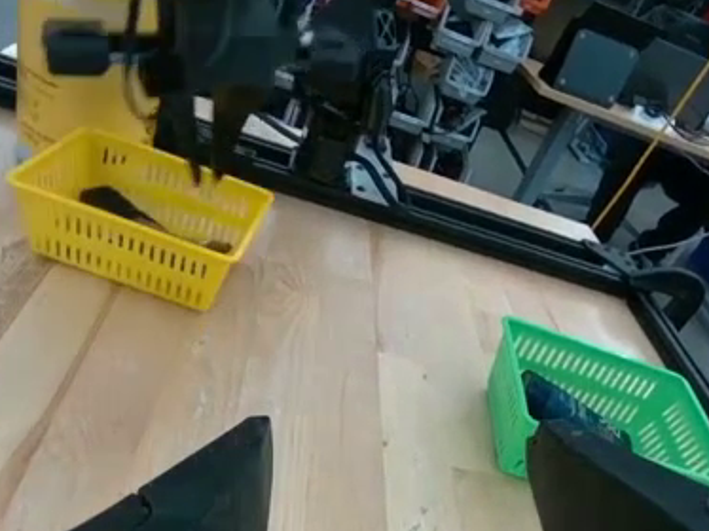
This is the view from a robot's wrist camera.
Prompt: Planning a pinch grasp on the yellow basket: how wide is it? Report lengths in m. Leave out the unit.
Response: 0.165

